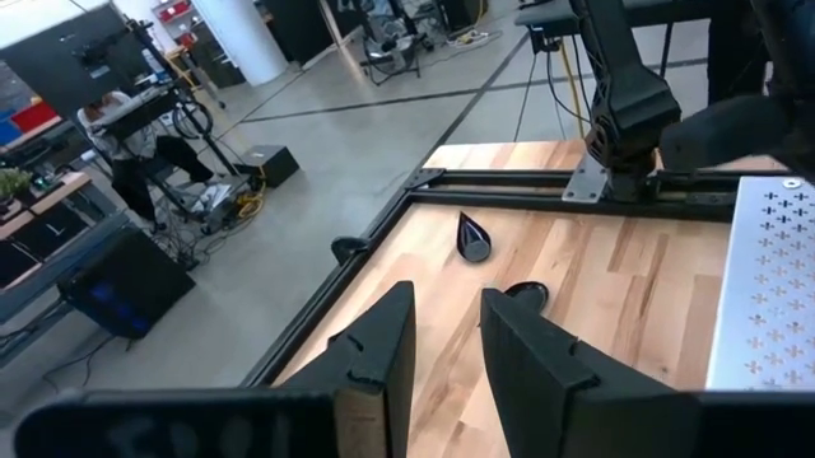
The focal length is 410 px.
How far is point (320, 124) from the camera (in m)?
3.952
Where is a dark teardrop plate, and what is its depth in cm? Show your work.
Position in the image: (474, 243)
Opposite edges: (457, 237), (489, 237)
Apparent size = 489 - 457 = 32 px
Real size ≈ 4.7 cm
Distance from the camera = focal length * real size / apparent size = 410 * 4.7 / 32 = 60.2 cm
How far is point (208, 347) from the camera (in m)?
2.113
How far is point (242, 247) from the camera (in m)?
2.786
